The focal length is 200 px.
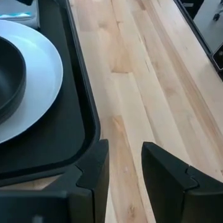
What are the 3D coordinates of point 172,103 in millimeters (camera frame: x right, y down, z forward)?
(109, -14, 362)

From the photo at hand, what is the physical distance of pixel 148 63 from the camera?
1.328 ft

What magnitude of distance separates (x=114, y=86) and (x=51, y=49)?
131mm

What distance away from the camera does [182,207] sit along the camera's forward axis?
2.45 inches

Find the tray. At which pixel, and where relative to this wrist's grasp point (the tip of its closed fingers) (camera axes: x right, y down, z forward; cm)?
(62,124), offset (-8.2, 0.0, 19.7)

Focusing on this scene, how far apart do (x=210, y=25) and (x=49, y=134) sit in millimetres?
2073

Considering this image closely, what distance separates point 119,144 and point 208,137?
0.507ft

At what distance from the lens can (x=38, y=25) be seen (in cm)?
40.5

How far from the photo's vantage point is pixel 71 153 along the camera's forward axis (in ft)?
0.94

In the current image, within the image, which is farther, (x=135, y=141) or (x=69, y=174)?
(x=135, y=141)

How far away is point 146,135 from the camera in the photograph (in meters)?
0.32

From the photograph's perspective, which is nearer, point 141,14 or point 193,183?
point 193,183

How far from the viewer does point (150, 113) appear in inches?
13.55

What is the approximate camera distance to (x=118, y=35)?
0.43 meters

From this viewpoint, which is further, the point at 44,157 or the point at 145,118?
the point at 145,118

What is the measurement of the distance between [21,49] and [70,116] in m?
0.16

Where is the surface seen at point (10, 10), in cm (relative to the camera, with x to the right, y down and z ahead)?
(-21.1, -21.3, 41.5)

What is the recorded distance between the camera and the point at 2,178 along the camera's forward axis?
249mm
